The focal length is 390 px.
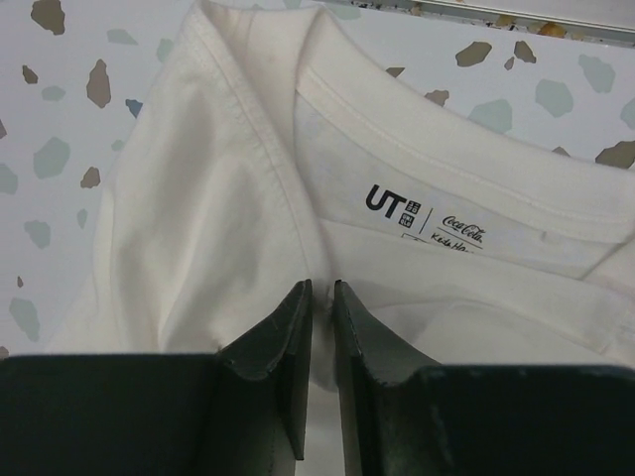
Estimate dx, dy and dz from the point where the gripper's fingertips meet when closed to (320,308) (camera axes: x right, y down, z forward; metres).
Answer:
(0.000, 0.007, 0.003)

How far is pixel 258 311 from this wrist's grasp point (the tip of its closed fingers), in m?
0.028

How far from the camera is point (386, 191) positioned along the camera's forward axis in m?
0.158

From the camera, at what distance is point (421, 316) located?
15.2cm

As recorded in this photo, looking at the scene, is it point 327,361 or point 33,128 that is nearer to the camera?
point 327,361

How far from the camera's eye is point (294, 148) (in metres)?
0.160

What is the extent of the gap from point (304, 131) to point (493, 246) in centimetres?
8.9

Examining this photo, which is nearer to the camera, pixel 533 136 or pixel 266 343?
pixel 266 343

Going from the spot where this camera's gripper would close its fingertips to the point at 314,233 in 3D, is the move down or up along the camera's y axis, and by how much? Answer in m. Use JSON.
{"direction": "up", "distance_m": 0.022}

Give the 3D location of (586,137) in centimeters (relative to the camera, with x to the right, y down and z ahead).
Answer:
(10.0, -4.1, 14.7)

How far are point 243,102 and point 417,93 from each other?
68mm

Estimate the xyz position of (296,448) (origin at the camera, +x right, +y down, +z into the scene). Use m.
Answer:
(-0.007, 0.047, 0.089)

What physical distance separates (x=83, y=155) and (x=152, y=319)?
0.083m

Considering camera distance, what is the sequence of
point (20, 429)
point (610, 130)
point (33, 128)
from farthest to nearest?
point (33, 128), point (610, 130), point (20, 429)

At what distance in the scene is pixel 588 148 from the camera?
147mm

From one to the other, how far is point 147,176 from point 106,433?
0.438 feet

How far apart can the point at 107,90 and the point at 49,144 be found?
0.037m

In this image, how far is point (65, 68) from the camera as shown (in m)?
0.174

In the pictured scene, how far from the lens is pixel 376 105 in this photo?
15.7 centimetres

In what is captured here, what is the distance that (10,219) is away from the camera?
0.181m

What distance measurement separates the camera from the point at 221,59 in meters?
0.145

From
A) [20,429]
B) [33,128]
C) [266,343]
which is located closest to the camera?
[20,429]

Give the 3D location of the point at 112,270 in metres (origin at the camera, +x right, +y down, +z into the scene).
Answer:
(-0.084, 0.010, 0.153)

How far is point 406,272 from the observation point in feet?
0.501

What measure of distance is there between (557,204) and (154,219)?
15.6cm

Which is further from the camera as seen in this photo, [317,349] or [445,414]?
[317,349]

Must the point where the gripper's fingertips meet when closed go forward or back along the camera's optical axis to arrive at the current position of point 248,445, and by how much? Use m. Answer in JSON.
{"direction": "back", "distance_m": 0.096}
